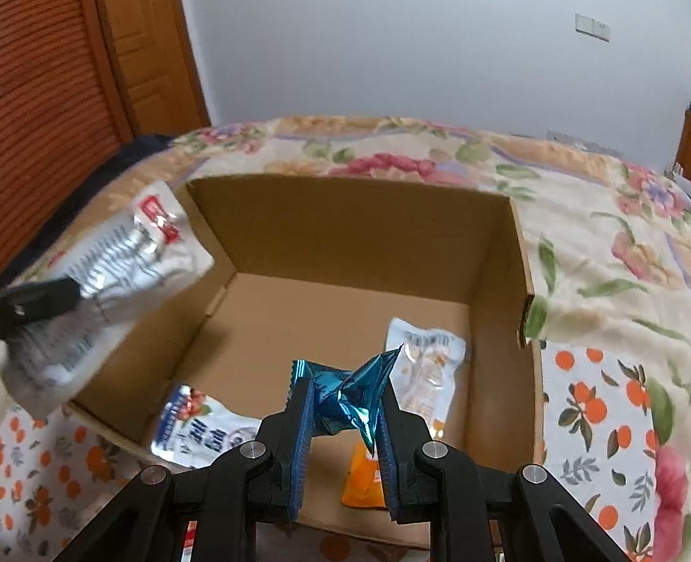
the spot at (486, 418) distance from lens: 18.1 cm
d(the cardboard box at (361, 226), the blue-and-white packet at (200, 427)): 21.5 cm
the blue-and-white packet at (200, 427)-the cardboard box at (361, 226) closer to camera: the blue-and-white packet
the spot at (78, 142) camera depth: 56.0 cm
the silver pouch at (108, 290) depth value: 15.5 cm
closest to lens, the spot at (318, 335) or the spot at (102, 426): the spot at (102, 426)
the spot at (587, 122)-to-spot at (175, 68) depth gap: 19.2 cm
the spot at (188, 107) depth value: 148.9 cm
